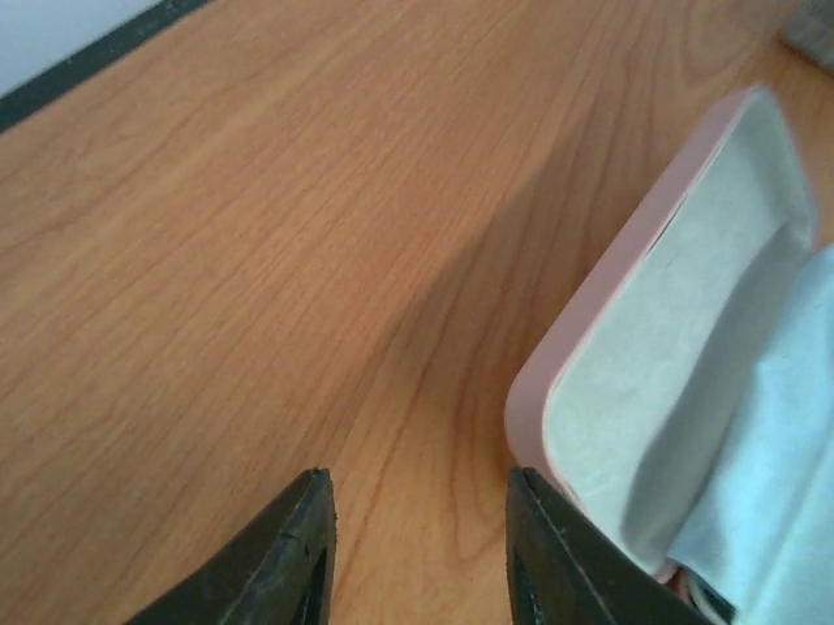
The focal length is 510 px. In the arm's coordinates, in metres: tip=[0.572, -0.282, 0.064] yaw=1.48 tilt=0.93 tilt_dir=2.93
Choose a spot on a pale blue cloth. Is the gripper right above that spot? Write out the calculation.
Pale blue cloth: at (757, 534)
Where the gripper would land: (391, 525)
Offset right in the picture ~ 0.096 m
Offset up in the picture ~ -0.003 m
Picture right, in the arm's axes = (cos(yaw), sin(yaw)) = (cos(1.48), sin(1.48)) = (0.091, 0.996)
Picture up, in the arm's axes = (-sin(yaw), cos(yaw)) = (-0.996, 0.091)
Move = offset right * picture right + offset up * picture up = 0.096 * (0.091, 0.996) + (-0.003) * (-0.996, 0.091) = (0.012, 0.095) m
Target = tip + move = (0.572, -0.282) + (0.012, 0.095) = (0.584, -0.187) m
Length of the move = sqrt(0.012**2 + 0.095**2) = 0.096 m
Lined up (within 0.02 m)? 0.096 >= 0.02, so no
